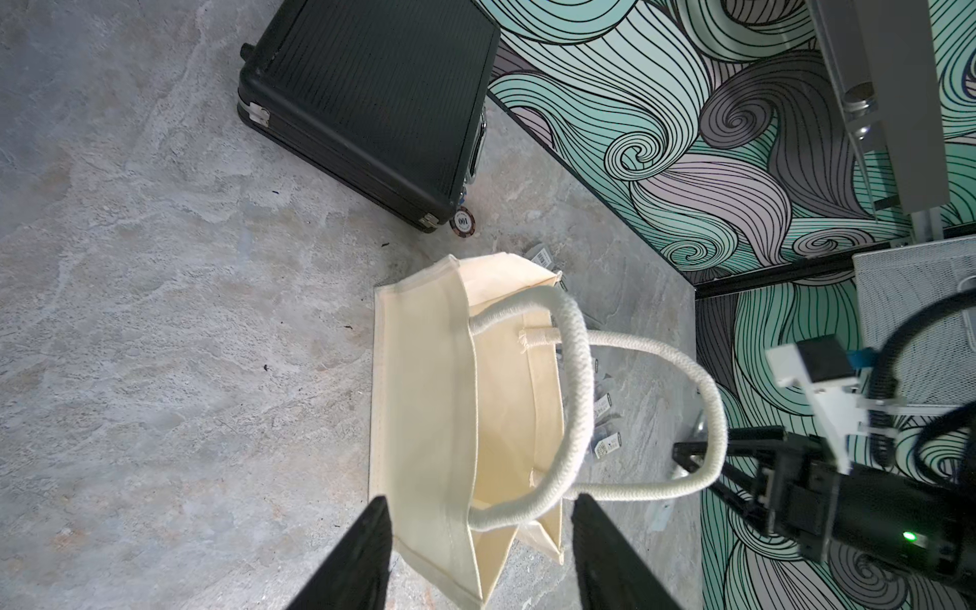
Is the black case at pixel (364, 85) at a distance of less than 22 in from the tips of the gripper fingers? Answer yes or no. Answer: Yes.
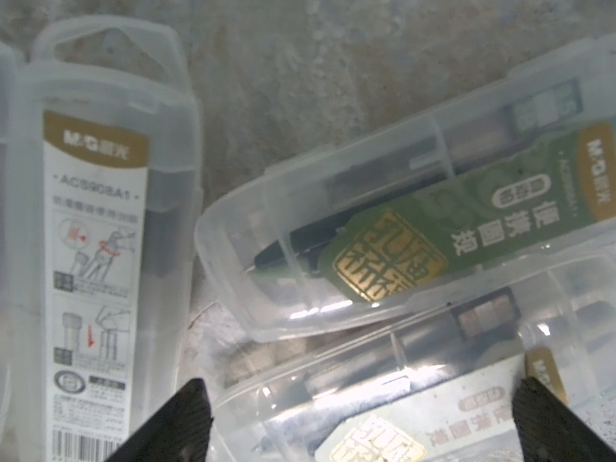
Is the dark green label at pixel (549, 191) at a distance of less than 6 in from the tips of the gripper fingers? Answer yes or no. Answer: Yes.
